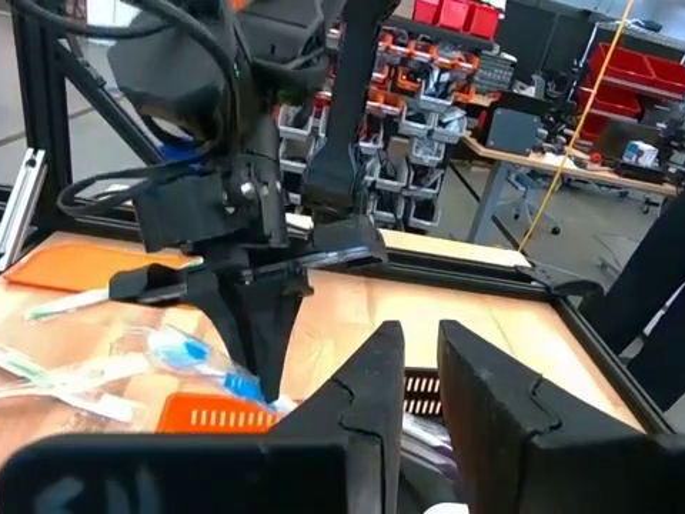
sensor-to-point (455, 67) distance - 6.7 feet.
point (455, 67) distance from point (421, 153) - 1.3 feet.
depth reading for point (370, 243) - 0.9 feet.
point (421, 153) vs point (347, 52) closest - Point (347, 52).
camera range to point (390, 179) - 7.5 feet.
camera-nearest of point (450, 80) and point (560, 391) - Point (560, 391).
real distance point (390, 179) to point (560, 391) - 7.5 feet.
